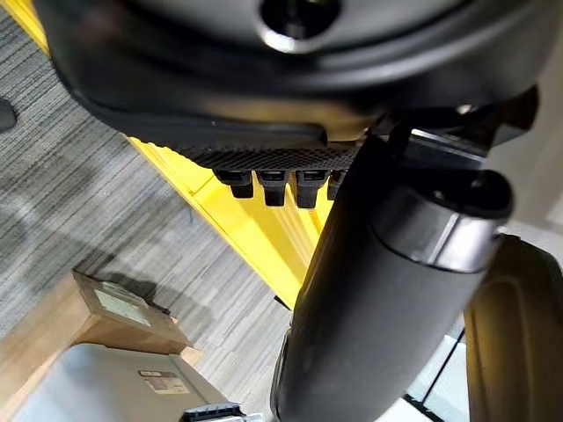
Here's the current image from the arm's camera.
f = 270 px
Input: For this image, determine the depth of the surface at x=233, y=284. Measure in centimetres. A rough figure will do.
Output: About 98 centimetres
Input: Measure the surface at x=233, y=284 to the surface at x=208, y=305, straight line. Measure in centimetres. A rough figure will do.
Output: About 11 centimetres
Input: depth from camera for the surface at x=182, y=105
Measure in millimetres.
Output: About 49 millimetres
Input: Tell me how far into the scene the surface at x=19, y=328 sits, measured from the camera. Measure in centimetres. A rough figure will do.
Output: About 54 centimetres
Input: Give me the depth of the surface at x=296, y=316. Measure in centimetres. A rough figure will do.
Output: About 8 centimetres
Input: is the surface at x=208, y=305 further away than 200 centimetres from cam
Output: No
